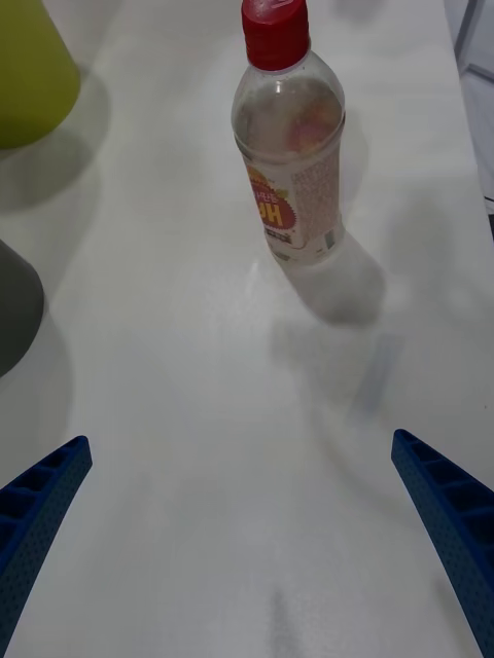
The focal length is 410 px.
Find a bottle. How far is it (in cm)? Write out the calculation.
Pixel: (288, 153)
Edges: (234, 132), (342, 132)
Size in the image = 342 − 234 = 108 px
Physical size ≈ 6.3 cm
Depth = focal length × physical size / size in the image = 410 × 6.3 / 108 = 23.9 cm
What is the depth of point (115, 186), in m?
0.440
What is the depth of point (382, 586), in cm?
28.3
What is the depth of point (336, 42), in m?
0.438
